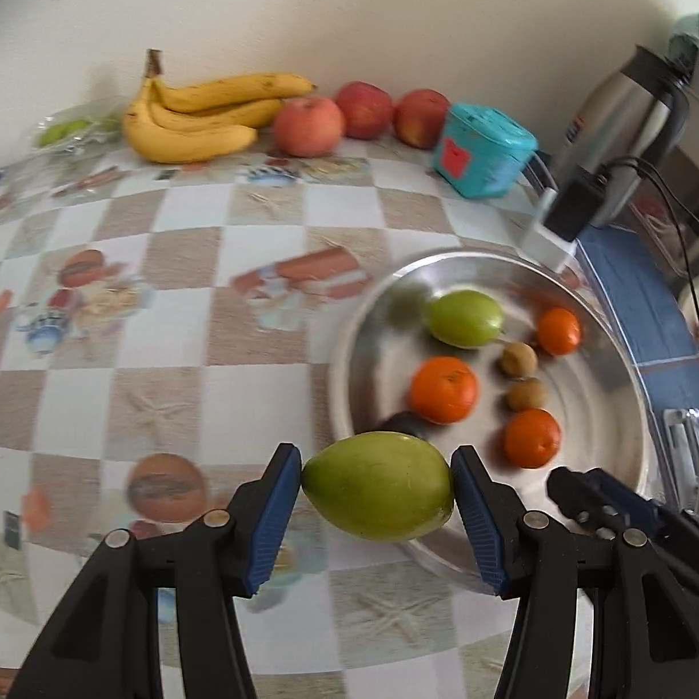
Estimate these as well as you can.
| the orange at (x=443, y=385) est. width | 3.9 cm |
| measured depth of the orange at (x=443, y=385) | 18.9 cm |
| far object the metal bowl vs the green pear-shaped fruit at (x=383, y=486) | the metal bowl |
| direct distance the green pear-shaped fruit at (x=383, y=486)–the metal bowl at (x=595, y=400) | 22.3 cm |
